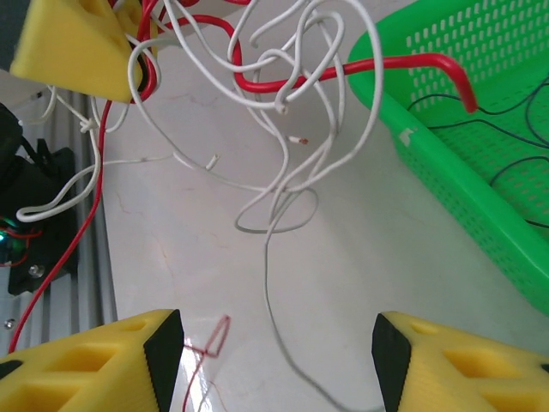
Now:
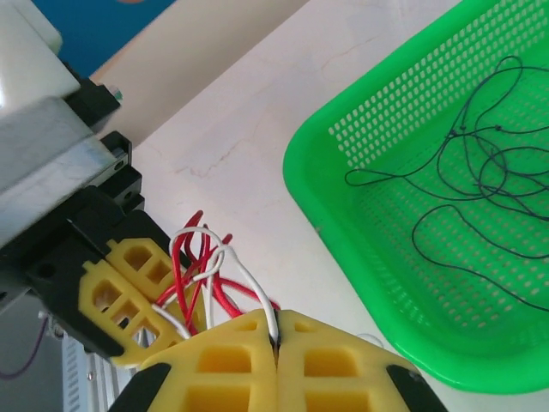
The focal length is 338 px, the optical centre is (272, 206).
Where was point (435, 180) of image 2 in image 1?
[521, 132]
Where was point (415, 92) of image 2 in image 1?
[516, 18]
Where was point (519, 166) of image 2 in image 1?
out of view
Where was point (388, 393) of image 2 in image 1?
on the gripper
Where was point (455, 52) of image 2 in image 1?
out of view
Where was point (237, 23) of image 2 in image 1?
out of view
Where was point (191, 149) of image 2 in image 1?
[197, 80]
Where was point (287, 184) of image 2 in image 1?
[354, 86]
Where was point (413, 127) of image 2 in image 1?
[496, 70]
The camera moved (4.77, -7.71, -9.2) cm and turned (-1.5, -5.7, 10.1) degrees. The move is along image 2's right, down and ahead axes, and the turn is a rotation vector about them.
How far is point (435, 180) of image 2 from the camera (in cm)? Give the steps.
Same point in image 1: (521, 132)
Lens distortion: small
Corrected for the turn = (521, 132) rotated by (1.5, 5.7, -10.1) degrees = (559, 67)
Disparity in x = 559 - 435 = 124 px
Pixels from centre = 559 - 272 = 287 px
Depth = (focal length · move right - pixels from centre · move ahead) / disparity = (338 · 4.77 - 287 · (-9.2)) / 124 = (1612.26 - (-2640.4)) / 124 = 4252.66 / 124 = 34.3 cm
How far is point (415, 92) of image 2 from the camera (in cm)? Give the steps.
Same point in image 1: (516, 18)
Lens distortion: small
Corrected for the turn = (516, 18) rotated by (1.5, 5.7, -10.1) degrees = (533, -56)
Disparity in y = -56 - 92 = -148 px
Pixels from centre = -56 - 206 = -262 px
Depth = (focal length · move down - pixels from centre · move ahead) / disparity = (338 · (-7.71) - (-262) · (-9.2)) / (-148) = (-2605.98 - 2410.4) / (-148) = -5016.38 / (-148) = 33.9 cm
